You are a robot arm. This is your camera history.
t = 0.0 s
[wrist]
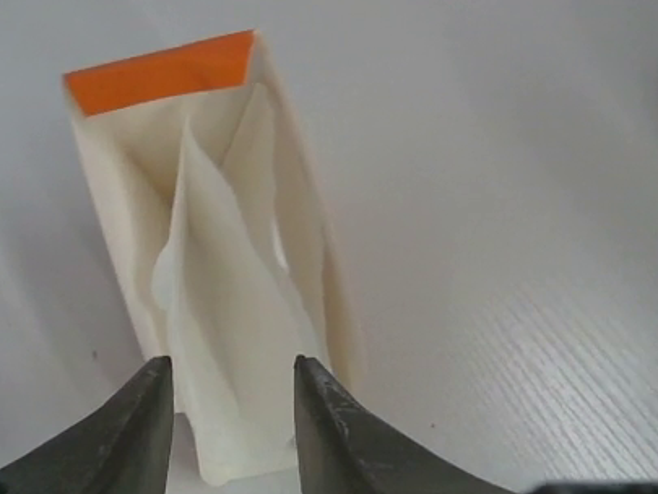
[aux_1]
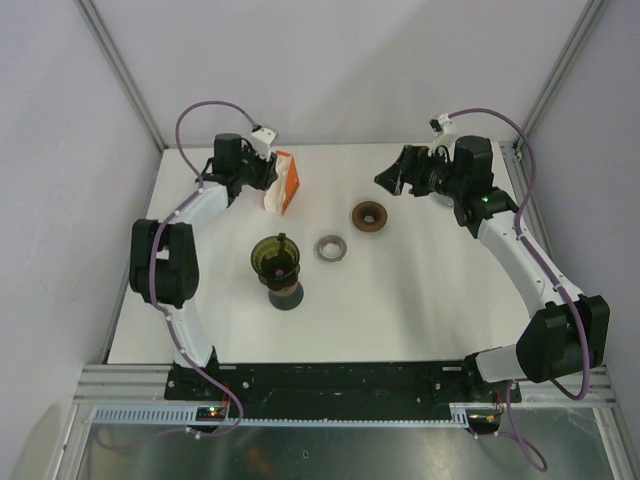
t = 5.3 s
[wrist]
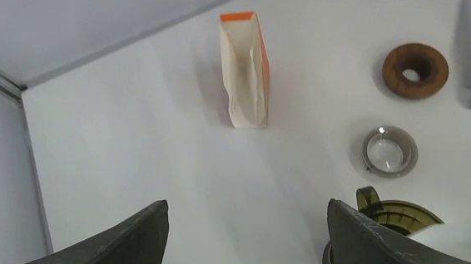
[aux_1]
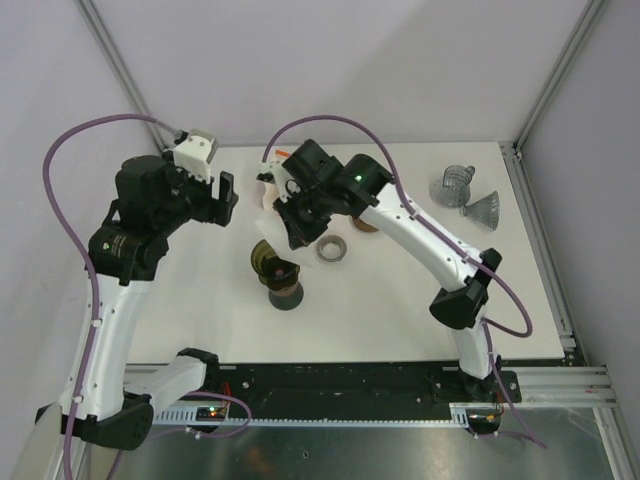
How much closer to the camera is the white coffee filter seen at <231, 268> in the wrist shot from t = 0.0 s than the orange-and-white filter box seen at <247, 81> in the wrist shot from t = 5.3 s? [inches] 12.8 inches.
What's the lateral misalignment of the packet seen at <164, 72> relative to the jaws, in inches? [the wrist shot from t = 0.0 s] Left 0.7 inches.
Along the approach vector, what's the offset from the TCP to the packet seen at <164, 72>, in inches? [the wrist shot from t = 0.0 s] 2.5 inches.
